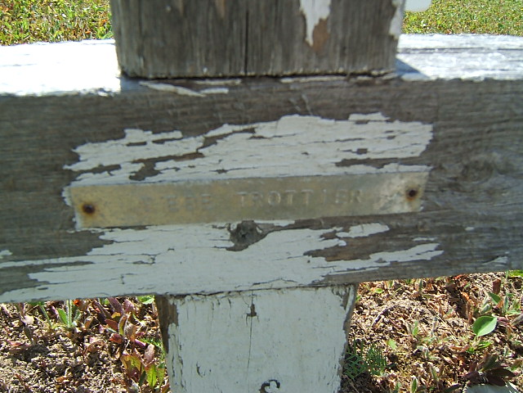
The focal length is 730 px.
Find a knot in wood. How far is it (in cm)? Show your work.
Position in the image: (245, 235)
Edges: (227, 248), (260, 228)
Apparent size = √((260 - 227)² + (248 - 228)²) = 39 px
Physical size ≈ 1.4 cm
Distance from the camera = focal length · physical size / apparent size = 730 · 1.4 / 39 = 26.2 cm
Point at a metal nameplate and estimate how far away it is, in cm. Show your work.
Position in the image: (248, 199)
Edges: (74, 206), (422, 191)
Apparent size = √((422 - 74)² + (206 - 191)²) = 348 px
Physical size ≈ 12.0 cm
Distance from the camera = focal length · physical size / apparent size = 730 · 12.0 / 348 = 25.2 cm
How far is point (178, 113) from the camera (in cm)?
23.4
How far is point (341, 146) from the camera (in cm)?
24.5
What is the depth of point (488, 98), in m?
0.245
